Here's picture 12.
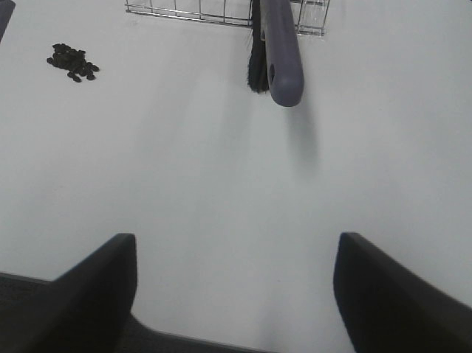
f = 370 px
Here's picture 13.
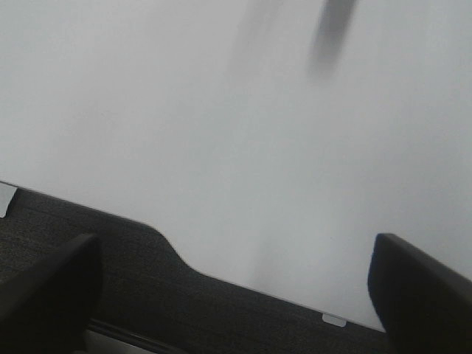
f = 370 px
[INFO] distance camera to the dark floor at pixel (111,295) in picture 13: 101.7 centimeters
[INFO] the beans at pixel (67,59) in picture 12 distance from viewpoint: 48.6 centimeters
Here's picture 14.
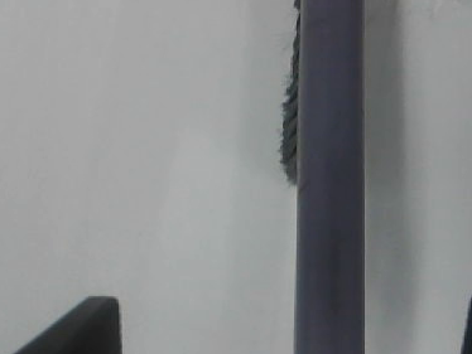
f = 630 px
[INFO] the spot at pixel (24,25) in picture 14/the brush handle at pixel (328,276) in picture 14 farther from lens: the spot at pixel (24,25) in picture 14
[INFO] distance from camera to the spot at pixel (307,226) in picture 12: 38.1 centimeters
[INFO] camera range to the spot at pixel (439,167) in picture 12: 42.5 centimeters
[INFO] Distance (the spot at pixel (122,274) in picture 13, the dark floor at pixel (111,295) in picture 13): 6.1 centimeters
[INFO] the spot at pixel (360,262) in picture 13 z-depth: 31.3 centimeters
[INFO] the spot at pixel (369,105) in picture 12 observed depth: 47.2 centimeters
